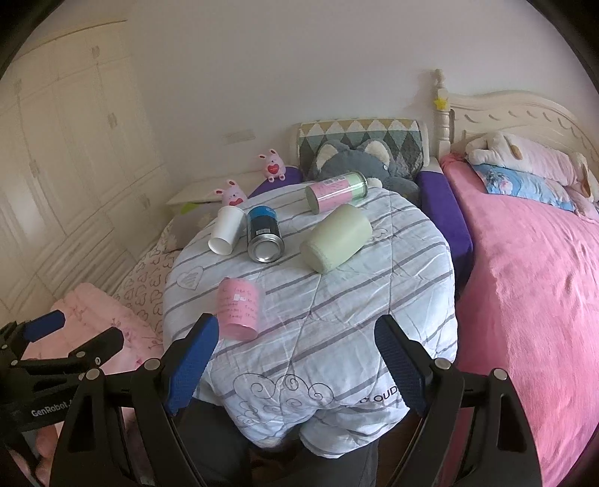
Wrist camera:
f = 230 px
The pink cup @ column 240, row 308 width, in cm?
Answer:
around 5.5 centimeters
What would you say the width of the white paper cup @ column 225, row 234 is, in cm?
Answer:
around 5.5 centimeters
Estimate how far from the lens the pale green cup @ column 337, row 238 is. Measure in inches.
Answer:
around 13.3 inches
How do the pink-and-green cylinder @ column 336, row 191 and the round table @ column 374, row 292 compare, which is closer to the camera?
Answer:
the round table
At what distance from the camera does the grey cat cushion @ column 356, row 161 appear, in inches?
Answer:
around 37.7 inches
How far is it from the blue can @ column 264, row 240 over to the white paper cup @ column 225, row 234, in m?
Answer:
around 0.099 meters
